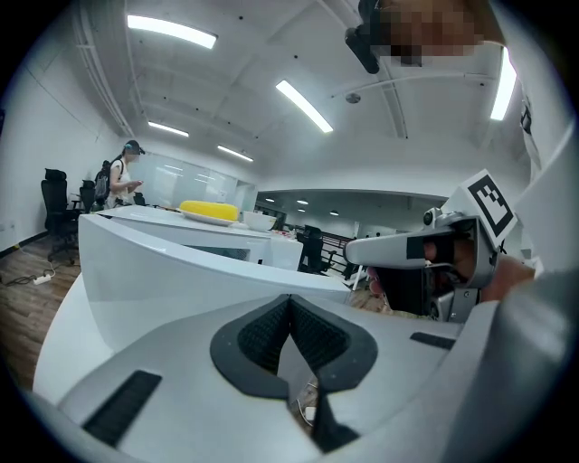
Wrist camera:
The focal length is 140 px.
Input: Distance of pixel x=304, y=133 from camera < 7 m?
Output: Yes.
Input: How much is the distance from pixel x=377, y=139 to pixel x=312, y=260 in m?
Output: 3.05 m.
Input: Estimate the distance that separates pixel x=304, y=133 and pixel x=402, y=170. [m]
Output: 2.72 m.
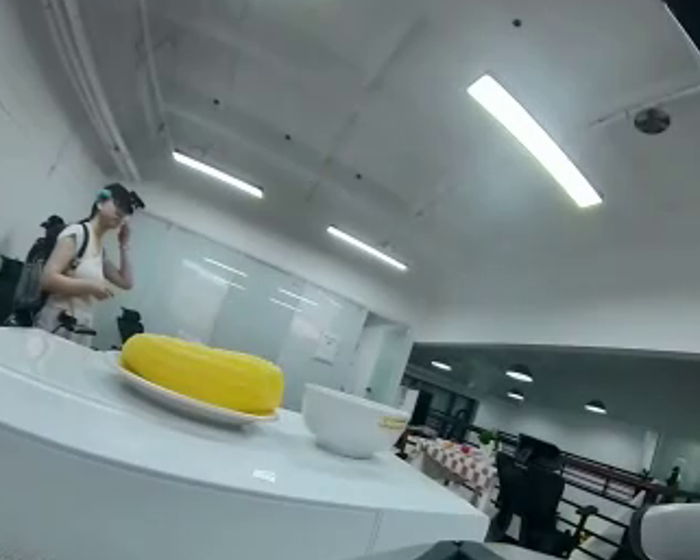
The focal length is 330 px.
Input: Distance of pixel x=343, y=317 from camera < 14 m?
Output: Yes.
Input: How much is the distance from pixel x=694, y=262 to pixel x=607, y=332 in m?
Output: 1.06 m.
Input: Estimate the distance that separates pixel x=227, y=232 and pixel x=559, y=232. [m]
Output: 4.69 m.
